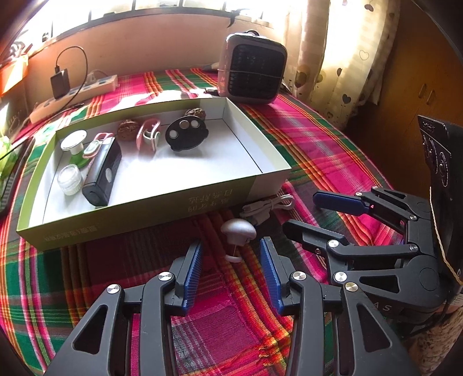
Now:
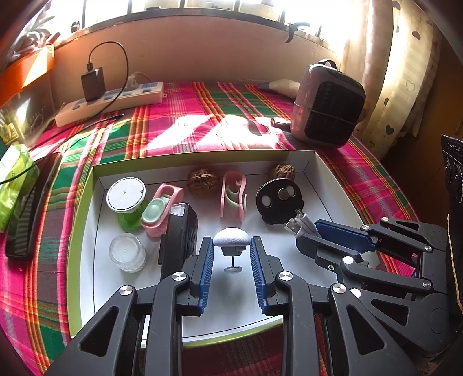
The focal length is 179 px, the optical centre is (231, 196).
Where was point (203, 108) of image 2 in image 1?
[146, 89]
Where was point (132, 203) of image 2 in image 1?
[77, 143]
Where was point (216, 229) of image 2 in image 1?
[134, 160]
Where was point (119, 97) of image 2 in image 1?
[80, 91]
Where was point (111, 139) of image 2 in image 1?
[73, 121]
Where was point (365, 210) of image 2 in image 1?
[292, 146]
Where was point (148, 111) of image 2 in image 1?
[102, 98]
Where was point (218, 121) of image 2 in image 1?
[156, 95]
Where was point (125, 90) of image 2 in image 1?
[85, 85]
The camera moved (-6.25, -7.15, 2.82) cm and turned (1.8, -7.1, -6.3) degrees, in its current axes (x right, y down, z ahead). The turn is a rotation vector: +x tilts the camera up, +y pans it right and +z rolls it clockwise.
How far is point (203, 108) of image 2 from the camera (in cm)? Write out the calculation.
In image 1: (146, 89)
Lens distortion: too large to triangulate
Depth ≈ 28.8 cm
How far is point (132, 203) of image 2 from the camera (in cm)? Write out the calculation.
In image 1: (77, 143)
Lens distortion: too large to triangulate
Depth ≈ 11.5 cm
